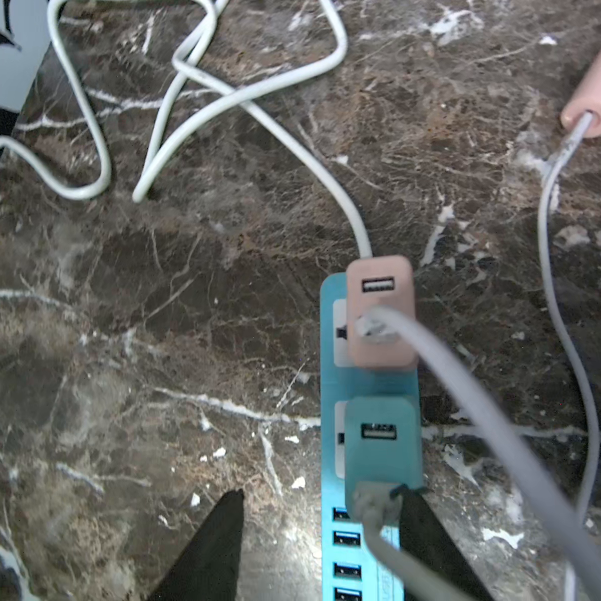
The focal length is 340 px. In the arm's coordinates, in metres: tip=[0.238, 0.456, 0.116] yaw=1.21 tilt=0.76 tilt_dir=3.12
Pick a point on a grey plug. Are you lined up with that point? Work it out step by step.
Grey plug: at (373, 500)
Where the gripper would land if lowered straight down: (341, 480)
Offset right in the picture ≈ 0.011 m
Offset up in the picture ≈ -0.004 m
Picture right, in the arm's axes = (cos(yaw), sin(yaw)) = (cos(1.21), sin(1.21)) = (0.353, 0.936)
Picture up, in the arm's axes = (-sin(yaw), cos(yaw)) = (-0.936, 0.353)
Move = offset right × picture right + offset up × picture up = 0.011 × (0.353, 0.936) + (-0.004) × (-0.936, 0.353) = (0.008, 0.009) m
Target = tip + move = (0.238, 0.456) + (0.008, 0.009) = (0.246, 0.465) m
Length of the move = √(0.008² + 0.009²) = 0.012 m
Lined up (within 0.02 m)? 0.012 < 0.02, so yes
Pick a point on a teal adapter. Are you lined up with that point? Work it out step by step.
Teal adapter: at (382, 442)
Where the gripper would land if lowered straight down: (341, 480)
Offset right in the picture ≈ 0.014 m
Offset up in the picture ≈ 0.013 m
Picture right, in the arm's axes = (cos(yaw), sin(yaw)) = (cos(1.21), sin(1.21)) = (0.353, 0.936)
Picture up, in the arm's axes = (-sin(yaw), cos(yaw)) = (-0.936, 0.353)
Move = offset right × picture right + offset up × picture up = 0.014 × (0.353, 0.936) + 0.013 × (-0.936, 0.353) = (-0.007, 0.018) m
Target = tip + move = (0.238, 0.456) + (-0.007, 0.018) = (0.231, 0.474) m
Length of the move = √((-0.007)² + 0.018²) = 0.019 m
Lined up (within 0.02 m)? 0.019 < 0.02, so yes
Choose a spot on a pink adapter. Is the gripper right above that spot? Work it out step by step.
Pink adapter: at (381, 353)
Where the gripper would land if lowered straight down: (341, 480)
Offset right in the picture ≈ 0.015 m
Offset up in the picture ≈ 0.042 m
Picture right, in the arm's axes = (cos(yaw), sin(yaw)) = (cos(1.21), sin(1.21)) = (0.353, 0.936)
Picture up, in the arm's axes = (-sin(yaw), cos(yaw)) = (-0.936, 0.353)
Move = offset right × picture right + offset up × picture up = 0.015 × (0.353, 0.936) + 0.042 × (-0.936, 0.353) = (-0.034, 0.029) m
Target = tip + move = (0.238, 0.456) + (-0.034, 0.029) = (0.204, 0.485) m
Length of the move = √((-0.034)² + 0.029²) = 0.045 m
Lined up (within 0.02 m)? 0.045 ≥ 0.02, so no
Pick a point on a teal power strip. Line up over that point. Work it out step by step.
Teal power strip: at (344, 562)
Where the gripper would land if lowered straight down: (341, 480)
Offset right in the picture ≈ -0.010 m
Offset up in the picture ≈ -0.042 m
Picture right, in the arm's axes = (cos(yaw), sin(yaw)) = (cos(1.21), sin(1.21)) = (0.353, 0.936)
Picture up, in the arm's axes = (-sin(yaw), cos(yaw)) = (-0.936, 0.353)
Move = offset right × picture right + offset up × picture up = -0.010 × (0.353, 0.936) + (-0.042) × (-0.936, 0.353) = (0.036, -0.024) m
Target = tip + move = (0.238, 0.456) + (0.036, -0.024) = (0.274, 0.432) m
Length of the move = √(0.036² + (-0.024)²) = 0.043 m
Lined up before moving (within 0.02 m)? 0.043 ≥ 0.02, so no
